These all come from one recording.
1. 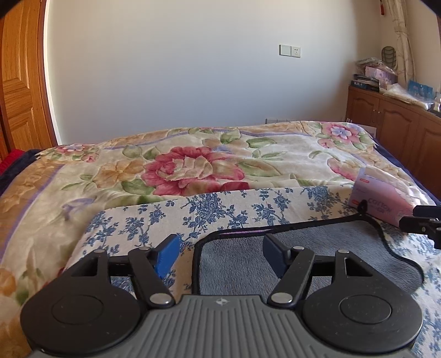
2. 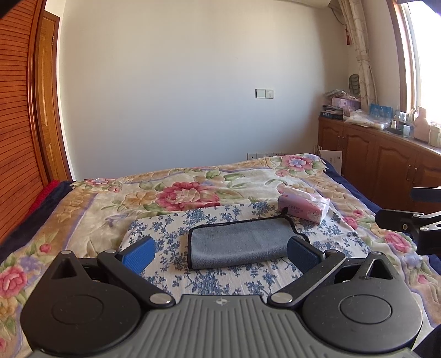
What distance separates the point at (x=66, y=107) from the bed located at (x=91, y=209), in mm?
Around 1457 mm.
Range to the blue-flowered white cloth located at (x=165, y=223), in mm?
642 mm from the camera.
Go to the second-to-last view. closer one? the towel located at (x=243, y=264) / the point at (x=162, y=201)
The towel located at (x=243, y=264) is closest.
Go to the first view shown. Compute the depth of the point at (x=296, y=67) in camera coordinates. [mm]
The camera is 1288 mm from the point at (x=296, y=67).
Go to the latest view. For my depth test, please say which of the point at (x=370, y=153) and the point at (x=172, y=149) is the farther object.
The more distant is the point at (x=172, y=149).
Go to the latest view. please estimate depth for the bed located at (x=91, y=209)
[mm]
It's about 717 mm away.
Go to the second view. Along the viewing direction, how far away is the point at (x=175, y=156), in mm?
1815 mm from the camera.
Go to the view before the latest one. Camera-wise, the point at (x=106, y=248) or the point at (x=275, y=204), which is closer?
The nearer one is the point at (x=106, y=248).
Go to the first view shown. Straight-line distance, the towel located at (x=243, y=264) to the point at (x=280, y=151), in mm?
Approximately 459 mm.
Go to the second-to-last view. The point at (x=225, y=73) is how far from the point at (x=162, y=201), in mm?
Roughly 1246 mm.
